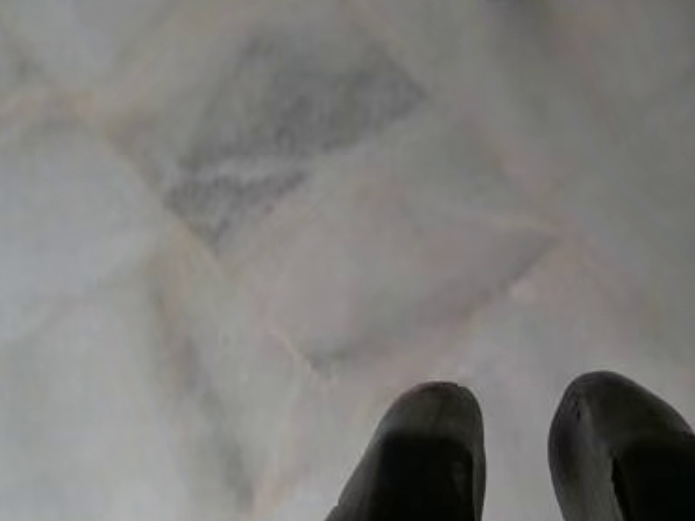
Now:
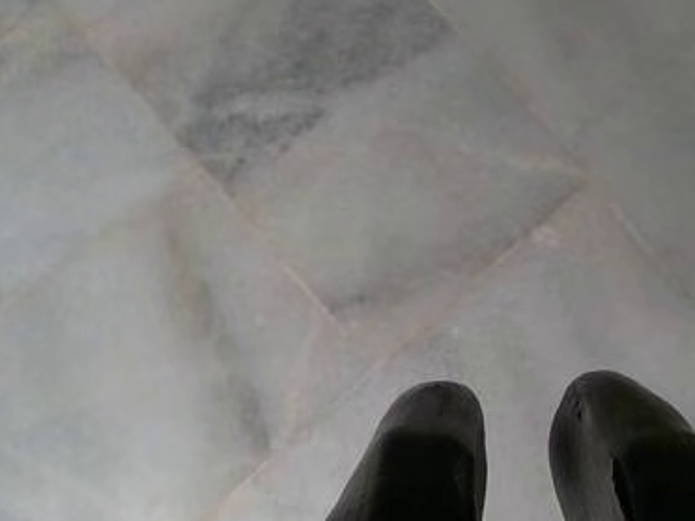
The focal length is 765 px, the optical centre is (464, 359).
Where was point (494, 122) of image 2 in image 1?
[470, 182]
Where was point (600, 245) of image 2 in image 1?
[575, 299]
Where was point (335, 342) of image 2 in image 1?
[317, 398]
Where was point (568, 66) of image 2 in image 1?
[540, 128]
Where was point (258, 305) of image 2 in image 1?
[242, 362]
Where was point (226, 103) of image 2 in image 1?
[211, 168]
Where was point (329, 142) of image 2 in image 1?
[311, 204]
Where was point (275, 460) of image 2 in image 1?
[259, 516]
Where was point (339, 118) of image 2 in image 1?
[320, 180]
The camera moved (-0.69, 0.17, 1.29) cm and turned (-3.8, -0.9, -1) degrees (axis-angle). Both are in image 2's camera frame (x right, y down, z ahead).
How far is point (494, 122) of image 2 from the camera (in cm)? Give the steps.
Match in image 1: (470, 182)
Lens distortion: small
Without the rotation = (470, 182) rotated by (3.8, 0.9, 1) degrees = (486, 128)
Parallax in x = 486 - 494 = -8 px, too small to triangulate
Depth: about 66.8 cm
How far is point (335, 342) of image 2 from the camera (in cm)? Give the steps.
Match in image 1: (317, 398)
Lens distortion: small
Without the rotation = (317, 398) rotated by (3.8, 0.9, 1) degrees = (329, 345)
Parallax in x = 329 - 335 = -6 px, too small to triangulate
Depth: about 68.3 cm
